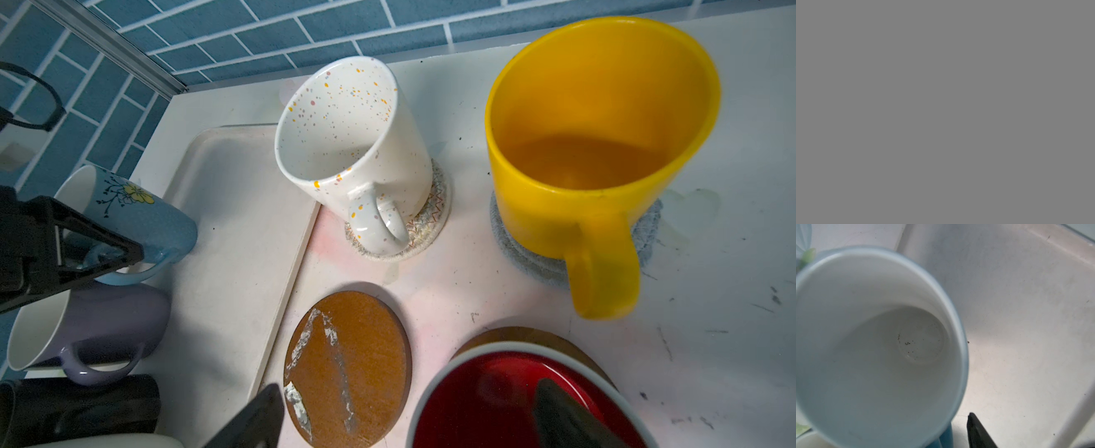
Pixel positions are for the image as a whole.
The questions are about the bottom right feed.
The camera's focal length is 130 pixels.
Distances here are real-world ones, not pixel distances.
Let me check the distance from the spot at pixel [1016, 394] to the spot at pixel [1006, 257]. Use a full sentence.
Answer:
The direct distance between the spot at pixel [1016, 394] and the spot at pixel [1006, 257] works out to 14.9 centimetres.
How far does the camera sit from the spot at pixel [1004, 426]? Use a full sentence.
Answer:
The spot at pixel [1004, 426] appears at a camera distance of 15.7 centimetres.
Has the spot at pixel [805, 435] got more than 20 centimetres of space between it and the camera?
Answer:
No.
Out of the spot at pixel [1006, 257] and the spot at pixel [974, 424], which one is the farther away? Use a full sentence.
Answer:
Between the spot at pixel [1006, 257] and the spot at pixel [974, 424], the more distant from the lens is the spot at pixel [1006, 257].
